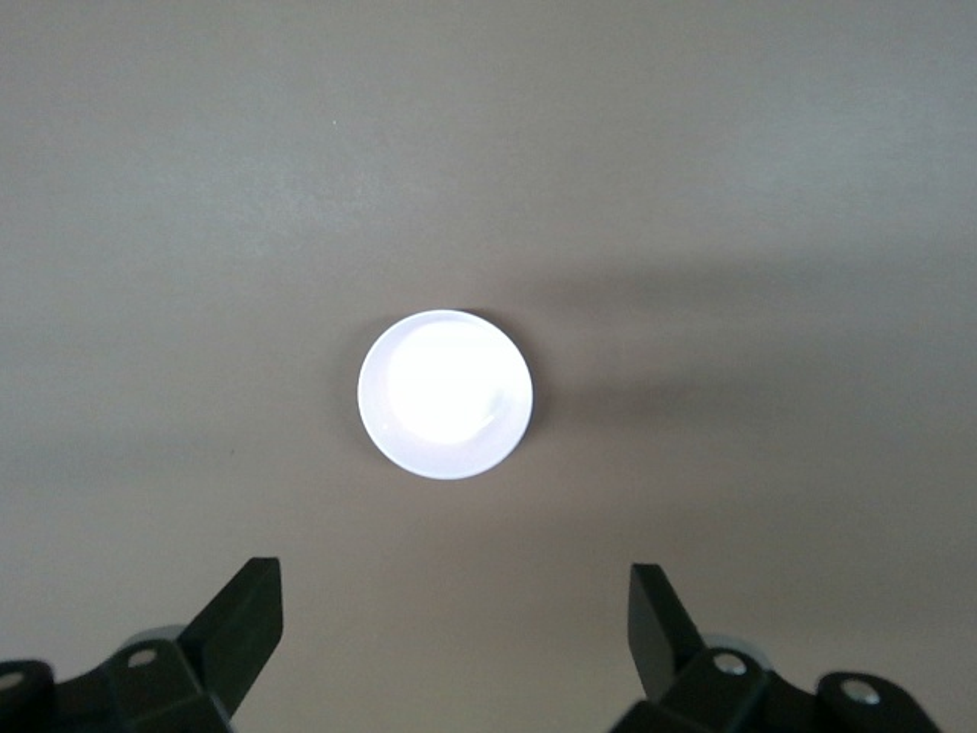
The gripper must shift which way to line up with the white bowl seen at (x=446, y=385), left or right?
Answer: Left, no doubt.
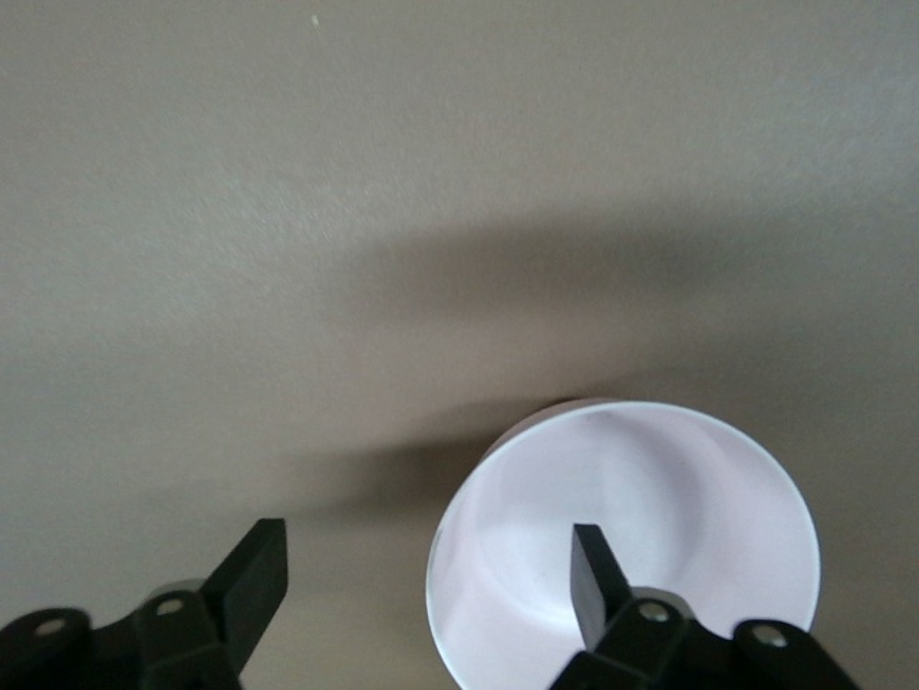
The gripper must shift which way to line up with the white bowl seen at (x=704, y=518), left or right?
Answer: Right, no doubt.
